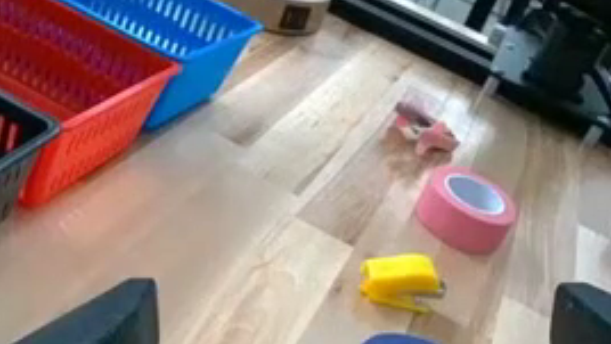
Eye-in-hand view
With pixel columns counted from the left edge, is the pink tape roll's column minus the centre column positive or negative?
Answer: Positive
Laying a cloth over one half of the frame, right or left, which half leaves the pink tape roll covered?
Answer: Right
